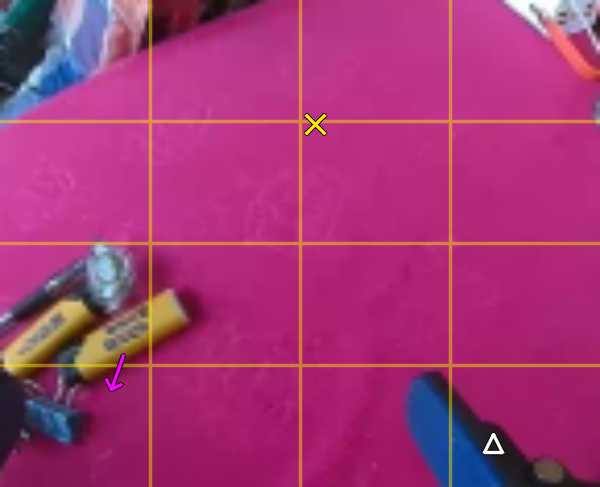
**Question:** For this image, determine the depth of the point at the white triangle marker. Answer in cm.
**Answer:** 8.3

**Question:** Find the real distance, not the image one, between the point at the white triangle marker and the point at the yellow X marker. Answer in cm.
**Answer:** 23.6

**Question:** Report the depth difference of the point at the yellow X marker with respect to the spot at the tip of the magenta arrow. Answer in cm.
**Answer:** 6.1

